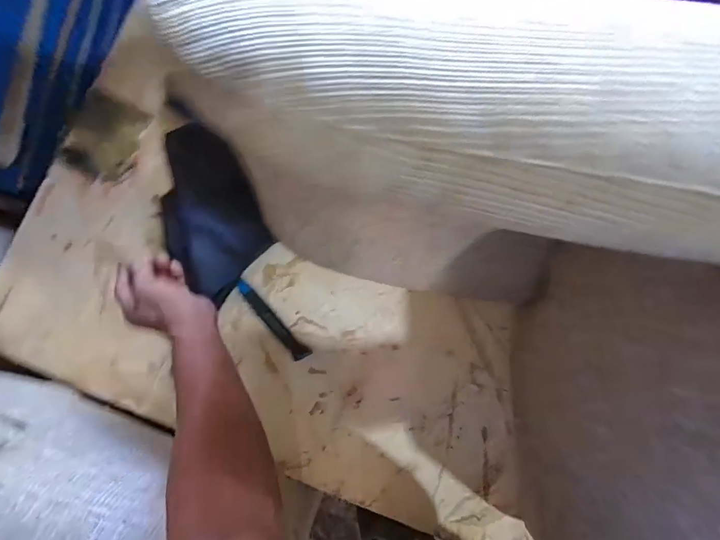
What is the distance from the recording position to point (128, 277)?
19.28 inches

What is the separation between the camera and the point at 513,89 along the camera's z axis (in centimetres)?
19.2

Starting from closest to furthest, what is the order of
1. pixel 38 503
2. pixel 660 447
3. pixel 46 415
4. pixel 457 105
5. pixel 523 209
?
pixel 457 105, pixel 523 209, pixel 660 447, pixel 38 503, pixel 46 415

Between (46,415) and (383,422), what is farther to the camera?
(383,422)

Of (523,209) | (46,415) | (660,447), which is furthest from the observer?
(46,415)

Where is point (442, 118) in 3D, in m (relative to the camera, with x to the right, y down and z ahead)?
(0.039, -0.071, 0.188)

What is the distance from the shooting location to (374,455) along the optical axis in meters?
0.657

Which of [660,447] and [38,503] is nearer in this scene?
[660,447]

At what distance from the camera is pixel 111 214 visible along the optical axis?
646 mm

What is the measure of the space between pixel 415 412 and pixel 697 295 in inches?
17.21

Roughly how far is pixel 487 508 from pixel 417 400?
20.8 centimetres

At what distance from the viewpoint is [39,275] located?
614mm

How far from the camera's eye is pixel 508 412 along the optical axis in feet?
2.157

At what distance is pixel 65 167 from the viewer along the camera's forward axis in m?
0.641

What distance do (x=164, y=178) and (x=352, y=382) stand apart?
450 mm

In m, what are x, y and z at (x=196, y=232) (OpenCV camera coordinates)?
(-0.252, -0.057, 0.620)

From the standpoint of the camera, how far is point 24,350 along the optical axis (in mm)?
607

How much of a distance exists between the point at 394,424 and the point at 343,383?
10.7 centimetres

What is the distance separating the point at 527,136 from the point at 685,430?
1.012ft

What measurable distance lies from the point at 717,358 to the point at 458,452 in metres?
0.440

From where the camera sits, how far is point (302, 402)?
65.4 centimetres

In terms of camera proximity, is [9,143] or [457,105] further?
[9,143]

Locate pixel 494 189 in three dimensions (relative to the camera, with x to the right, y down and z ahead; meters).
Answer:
(0.070, -0.042, 0.208)
